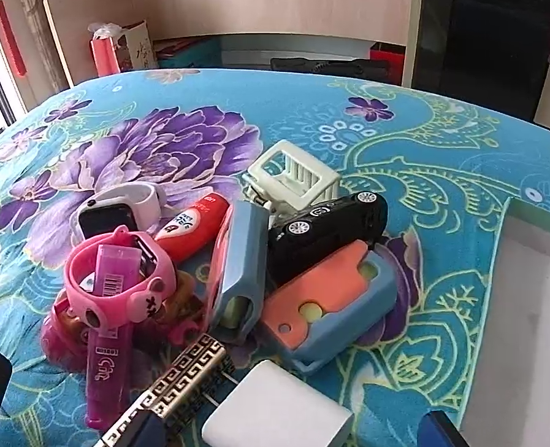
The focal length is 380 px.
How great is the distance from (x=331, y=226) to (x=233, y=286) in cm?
6.5

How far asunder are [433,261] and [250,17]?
4.799 feet

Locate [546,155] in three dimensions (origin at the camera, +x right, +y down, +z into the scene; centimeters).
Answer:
(24.3, -7.9, 27.7)

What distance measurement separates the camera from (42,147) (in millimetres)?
358

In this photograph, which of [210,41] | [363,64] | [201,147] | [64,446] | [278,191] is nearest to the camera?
[64,446]

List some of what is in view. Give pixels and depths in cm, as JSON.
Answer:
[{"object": "black toy car", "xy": [327, 228], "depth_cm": 19.0}, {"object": "gold patterned lighter", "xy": [173, 396], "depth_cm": 13.2}, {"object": "pink watch", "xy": [89, 307], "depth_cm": 13.2}, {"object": "white charger cube", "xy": [278, 436], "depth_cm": 11.3}]

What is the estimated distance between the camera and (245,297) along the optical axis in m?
0.153

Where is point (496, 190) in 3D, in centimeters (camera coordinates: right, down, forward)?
(16.1, -3.3, 24.4)

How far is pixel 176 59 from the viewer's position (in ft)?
4.721

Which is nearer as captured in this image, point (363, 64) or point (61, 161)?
point (61, 161)

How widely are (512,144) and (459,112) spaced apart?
6.1 centimetres

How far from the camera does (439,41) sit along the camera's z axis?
1235mm

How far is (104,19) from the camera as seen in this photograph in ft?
4.250

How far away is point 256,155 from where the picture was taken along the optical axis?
285mm

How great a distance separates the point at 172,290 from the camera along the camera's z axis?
155mm

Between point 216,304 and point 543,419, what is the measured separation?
16.1 cm

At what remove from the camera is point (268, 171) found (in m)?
0.231
